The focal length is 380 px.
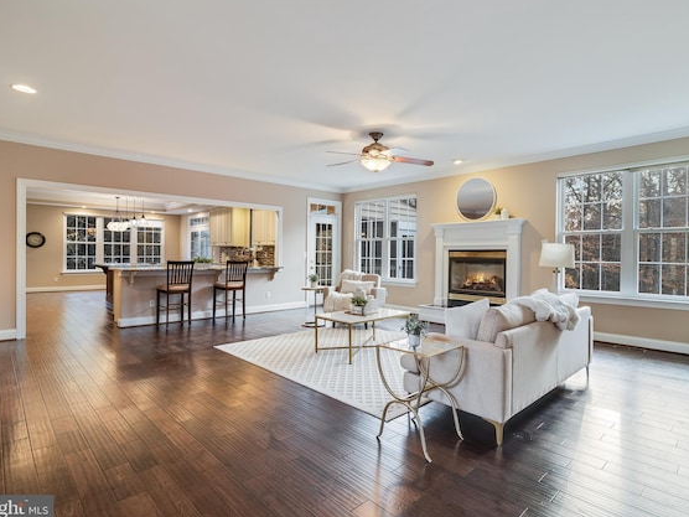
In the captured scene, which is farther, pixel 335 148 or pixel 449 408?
pixel 335 148

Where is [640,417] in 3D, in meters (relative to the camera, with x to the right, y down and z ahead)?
(2.29, 1.23, 2.78)

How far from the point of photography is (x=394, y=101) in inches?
150

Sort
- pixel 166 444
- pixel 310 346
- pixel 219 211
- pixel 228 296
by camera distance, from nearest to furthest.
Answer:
pixel 166 444, pixel 310 346, pixel 228 296, pixel 219 211

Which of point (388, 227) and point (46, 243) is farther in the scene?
point (46, 243)

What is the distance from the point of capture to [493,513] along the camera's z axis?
1763 mm

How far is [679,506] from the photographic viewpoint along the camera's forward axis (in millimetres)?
1787

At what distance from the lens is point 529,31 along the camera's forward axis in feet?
8.43

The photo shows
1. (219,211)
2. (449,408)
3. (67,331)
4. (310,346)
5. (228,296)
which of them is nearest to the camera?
(449,408)

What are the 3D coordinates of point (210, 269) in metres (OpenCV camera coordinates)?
(-2.43, 0.20, 6.99)

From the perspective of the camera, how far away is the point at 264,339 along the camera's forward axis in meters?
5.38

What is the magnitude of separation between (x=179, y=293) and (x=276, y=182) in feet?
9.77

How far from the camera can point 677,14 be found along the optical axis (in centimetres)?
233

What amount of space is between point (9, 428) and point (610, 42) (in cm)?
509

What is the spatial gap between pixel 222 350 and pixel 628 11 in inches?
197

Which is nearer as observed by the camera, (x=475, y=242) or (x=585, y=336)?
(x=585, y=336)

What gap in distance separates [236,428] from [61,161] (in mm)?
5117

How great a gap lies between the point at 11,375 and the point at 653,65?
21.3 feet

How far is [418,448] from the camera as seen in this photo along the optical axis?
239 cm

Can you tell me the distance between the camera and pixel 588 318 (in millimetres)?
3566

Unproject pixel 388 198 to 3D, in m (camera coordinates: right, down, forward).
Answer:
(0.97, -1.29, 8.06)

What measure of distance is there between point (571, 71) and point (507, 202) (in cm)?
317

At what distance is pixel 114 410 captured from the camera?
3.02 metres
